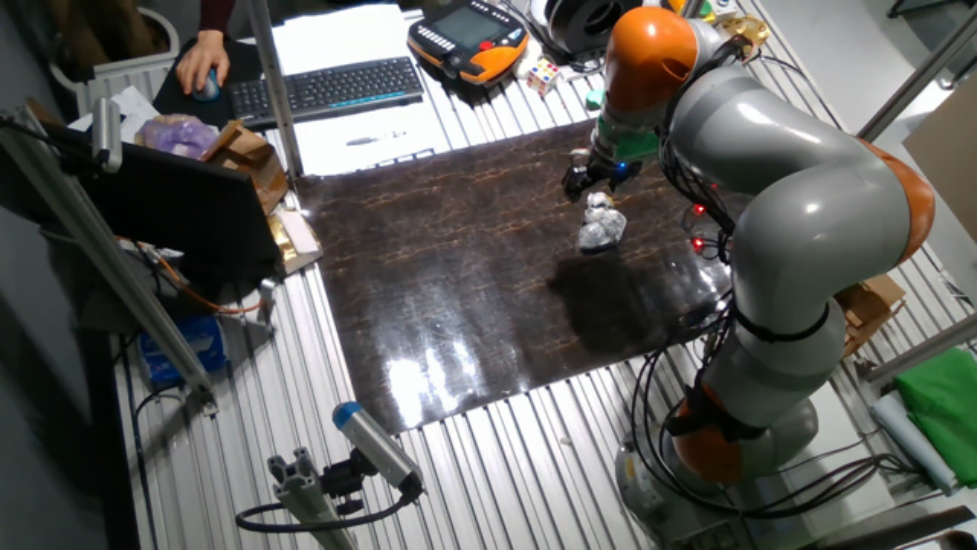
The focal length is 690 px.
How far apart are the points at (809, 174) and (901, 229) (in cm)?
10.4
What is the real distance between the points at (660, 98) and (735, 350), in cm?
37.8
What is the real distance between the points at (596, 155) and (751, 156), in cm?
40.6
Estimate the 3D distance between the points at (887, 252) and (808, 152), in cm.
15.0
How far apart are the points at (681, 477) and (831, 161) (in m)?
0.49
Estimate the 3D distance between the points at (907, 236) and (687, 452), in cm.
41.4
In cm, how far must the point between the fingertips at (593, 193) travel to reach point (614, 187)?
4.3
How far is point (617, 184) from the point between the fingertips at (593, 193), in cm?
4.9
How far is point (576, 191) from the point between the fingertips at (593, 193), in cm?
7.1
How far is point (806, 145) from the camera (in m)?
0.79
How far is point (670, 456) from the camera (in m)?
1.00
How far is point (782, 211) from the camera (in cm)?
71.2
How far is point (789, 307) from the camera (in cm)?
74.7
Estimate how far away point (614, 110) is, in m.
1.07
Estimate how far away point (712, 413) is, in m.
0.93
